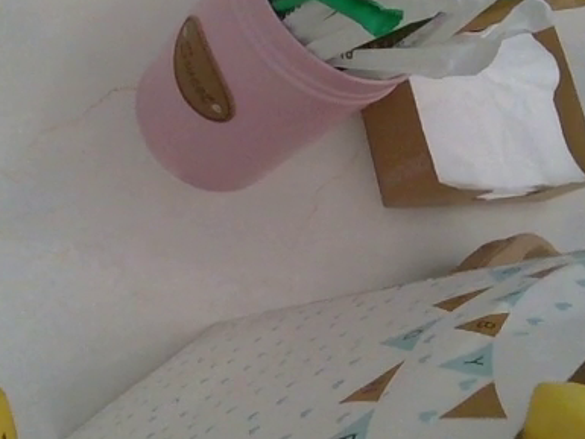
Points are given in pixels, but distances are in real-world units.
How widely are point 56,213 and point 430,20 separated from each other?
0.722ft

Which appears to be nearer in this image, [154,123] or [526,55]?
[154,123]

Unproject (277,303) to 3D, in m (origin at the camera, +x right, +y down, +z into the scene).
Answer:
(-0.010, 0.053, 0.387)

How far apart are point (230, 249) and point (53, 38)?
0.170 metres

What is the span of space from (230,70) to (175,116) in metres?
0.062

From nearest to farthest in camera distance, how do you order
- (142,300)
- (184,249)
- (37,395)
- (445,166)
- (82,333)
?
(37,395) → (82,333) → (142,300) → (184,249) → (445,166)

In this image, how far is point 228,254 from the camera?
0.378 metres

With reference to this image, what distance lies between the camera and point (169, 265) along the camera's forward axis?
1.164ft

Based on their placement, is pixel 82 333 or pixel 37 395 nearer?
pixel 37 395

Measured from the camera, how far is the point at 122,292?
335mm

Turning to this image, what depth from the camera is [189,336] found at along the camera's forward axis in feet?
1.148

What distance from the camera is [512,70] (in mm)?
532

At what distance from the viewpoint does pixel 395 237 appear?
1.507ft

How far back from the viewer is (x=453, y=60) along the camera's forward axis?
21.4cm

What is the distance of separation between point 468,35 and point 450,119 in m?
0.215

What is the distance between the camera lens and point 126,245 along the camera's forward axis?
34.4 centimetres

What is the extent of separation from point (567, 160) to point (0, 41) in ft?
1.524

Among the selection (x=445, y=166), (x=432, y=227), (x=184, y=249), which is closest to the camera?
(x=184, y=249)

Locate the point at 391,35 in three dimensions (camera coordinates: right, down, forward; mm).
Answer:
(41, -77, 248)

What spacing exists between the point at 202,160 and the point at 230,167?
0.017 meters

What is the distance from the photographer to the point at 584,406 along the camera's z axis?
0.275 ft

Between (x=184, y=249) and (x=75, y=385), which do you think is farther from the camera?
(x=184, y=249)

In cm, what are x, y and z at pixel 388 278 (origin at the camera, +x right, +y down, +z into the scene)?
(6.9, 4.3, 44.4)
